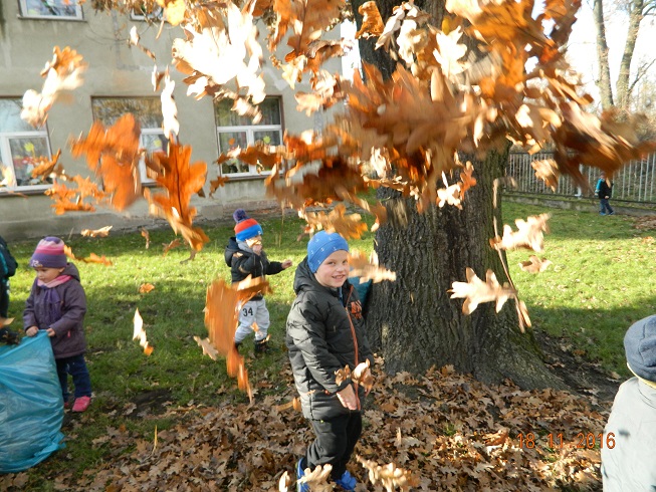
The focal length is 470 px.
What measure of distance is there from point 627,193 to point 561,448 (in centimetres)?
1195

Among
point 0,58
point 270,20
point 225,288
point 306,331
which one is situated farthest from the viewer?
point 0,58

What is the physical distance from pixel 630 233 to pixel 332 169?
1078 cm

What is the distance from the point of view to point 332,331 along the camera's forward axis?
2613mm

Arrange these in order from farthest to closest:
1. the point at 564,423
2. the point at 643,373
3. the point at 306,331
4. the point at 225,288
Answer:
the point at 564,423
the point at 306,331
the point at 643,373
the point at 225,288

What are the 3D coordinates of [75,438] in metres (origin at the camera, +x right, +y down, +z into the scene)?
(-1.88, 1.44, 3.49)

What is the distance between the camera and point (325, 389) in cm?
254

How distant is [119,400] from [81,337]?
0.62 metres

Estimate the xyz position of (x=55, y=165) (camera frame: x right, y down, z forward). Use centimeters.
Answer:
(-74, -22, 126)

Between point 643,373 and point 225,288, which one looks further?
point 643,373

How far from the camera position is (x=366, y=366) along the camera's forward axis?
2.33m

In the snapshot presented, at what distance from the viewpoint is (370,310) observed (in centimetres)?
435

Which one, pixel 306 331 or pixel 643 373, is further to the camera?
pixel 306 331

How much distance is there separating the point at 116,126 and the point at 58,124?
11.1 meters

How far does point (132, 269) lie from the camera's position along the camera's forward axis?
759 centimetres

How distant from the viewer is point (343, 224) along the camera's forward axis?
1554mm

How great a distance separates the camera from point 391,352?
13.2 ft

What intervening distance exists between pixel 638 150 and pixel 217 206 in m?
12.0

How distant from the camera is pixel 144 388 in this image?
4160 mm

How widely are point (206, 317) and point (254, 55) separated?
0.78m

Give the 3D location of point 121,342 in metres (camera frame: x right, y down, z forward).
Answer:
(-2.22, 1.04, 5.01)

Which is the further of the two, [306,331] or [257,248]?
[257,248]

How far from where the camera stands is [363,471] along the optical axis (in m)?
3.03
